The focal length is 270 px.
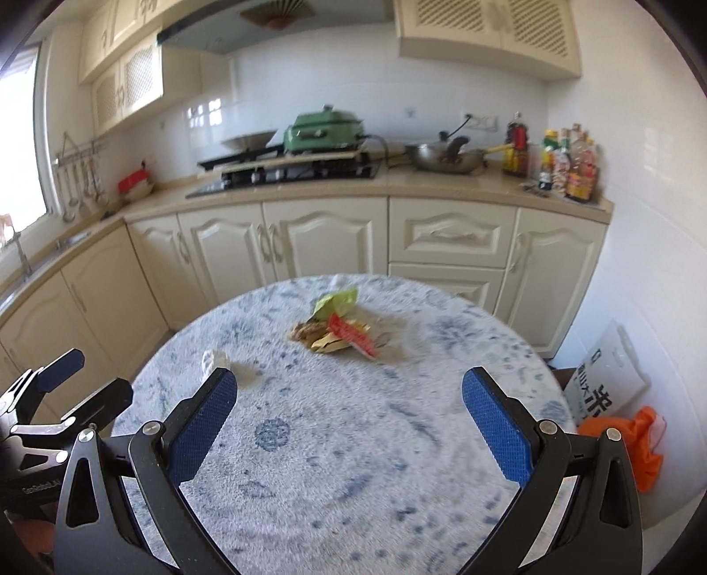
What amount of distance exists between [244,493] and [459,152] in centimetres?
96.7

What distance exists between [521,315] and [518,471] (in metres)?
1.032

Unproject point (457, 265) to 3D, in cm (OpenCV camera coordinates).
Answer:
(35.4, -8.3, 82.6)

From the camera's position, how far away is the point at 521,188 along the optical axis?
0.736 meters

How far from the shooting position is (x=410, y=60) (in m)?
0.883

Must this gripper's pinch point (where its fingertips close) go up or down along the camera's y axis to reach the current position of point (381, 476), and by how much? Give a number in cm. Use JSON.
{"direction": "down", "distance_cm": 12.8}

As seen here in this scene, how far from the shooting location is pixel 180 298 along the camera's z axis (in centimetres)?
117.3

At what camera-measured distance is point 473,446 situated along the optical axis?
21.3cm

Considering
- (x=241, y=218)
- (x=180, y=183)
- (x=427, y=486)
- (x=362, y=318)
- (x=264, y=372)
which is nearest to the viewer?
(x=427, y=486)

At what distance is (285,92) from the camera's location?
3.469 feet

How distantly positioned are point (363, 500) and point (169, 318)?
150.0cm

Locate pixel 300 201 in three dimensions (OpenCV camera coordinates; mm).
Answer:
(-142, -273, 798)

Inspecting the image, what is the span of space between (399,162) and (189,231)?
892mm

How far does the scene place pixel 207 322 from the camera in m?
0.401

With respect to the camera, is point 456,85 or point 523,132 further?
point 456,85

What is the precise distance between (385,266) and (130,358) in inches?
51.86

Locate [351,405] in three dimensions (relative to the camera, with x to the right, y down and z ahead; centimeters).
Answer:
(0.5, 12.0, 27.0)

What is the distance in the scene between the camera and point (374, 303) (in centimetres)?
41.3

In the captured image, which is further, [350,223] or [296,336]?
[350,223]

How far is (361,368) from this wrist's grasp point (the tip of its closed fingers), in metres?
0.191

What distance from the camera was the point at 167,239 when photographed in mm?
978

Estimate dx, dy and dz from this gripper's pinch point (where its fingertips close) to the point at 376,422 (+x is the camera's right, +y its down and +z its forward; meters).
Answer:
(0.028, 0.094, 0.122)

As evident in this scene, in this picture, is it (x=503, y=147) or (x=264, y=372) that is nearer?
(x=264, y=372)

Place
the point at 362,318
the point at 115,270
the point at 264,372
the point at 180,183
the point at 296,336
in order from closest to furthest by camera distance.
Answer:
the point at 264,372 < the point at 296,336 < the point at 362,318 < the point at 115,270 < the point at 180,183

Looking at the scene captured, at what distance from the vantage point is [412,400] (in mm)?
268

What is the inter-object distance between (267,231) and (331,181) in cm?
27.1

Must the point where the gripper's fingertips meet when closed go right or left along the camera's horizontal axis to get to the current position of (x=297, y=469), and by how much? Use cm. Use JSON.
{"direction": "left", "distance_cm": 4.7}
